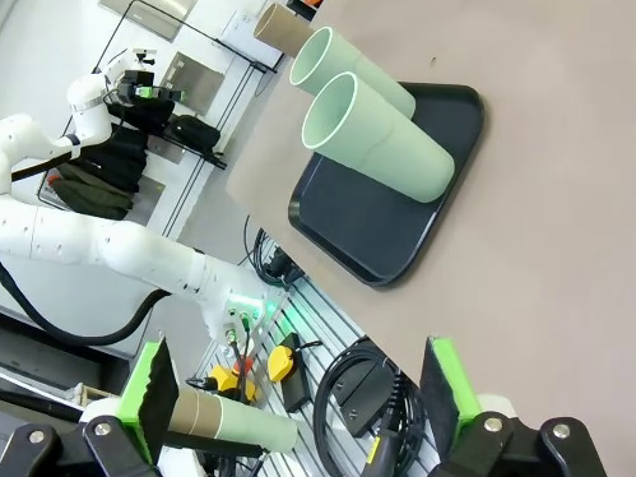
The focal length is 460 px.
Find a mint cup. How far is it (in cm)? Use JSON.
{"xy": [351, 126], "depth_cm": 41.9}
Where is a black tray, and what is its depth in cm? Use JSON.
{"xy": [374, 228], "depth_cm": 57.8}
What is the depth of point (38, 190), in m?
3.833
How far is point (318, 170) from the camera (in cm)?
76.6
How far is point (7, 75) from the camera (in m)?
3.505
